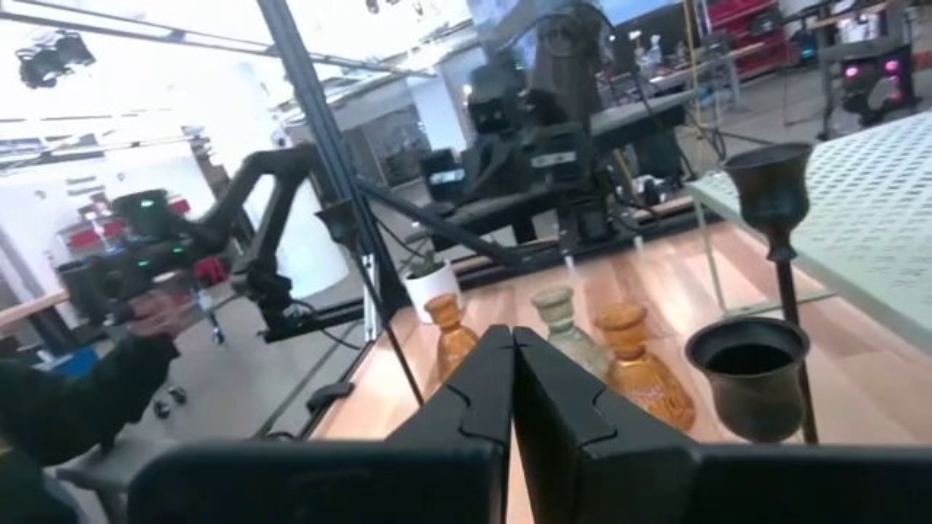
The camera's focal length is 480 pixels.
From the fingertips, how far forward (along the gripper axis) is the amber candle stick holder at pixel (x=642, y=379)? Tell me briefly. Answer: About 19.8 centimetres.
From the fingertips, how far forward (along the gripper axis) is the black candle stick holder at pixel (x=338, y=217)? Tell me briefly. Answer: About 36.3 centimetres.
Lateral offset, tool tip to the amber candle stick holder at pixel (x=642, y=379)? Tell me briefly. Answer: Just about 11.7 centimetres right.
Give the up/down error between the gripper's forward axis and the amber candle stick holder at pixel (x=642, y=379), measured in the wrist camera view. Tell me briefly. Answer: Should be 14.3 centimetres down.
Should you shift left or right to be lined up with the black candle stick holder at pixel (x=338, y=217)? Tell me briefly. Answer: Going by the photo, left.
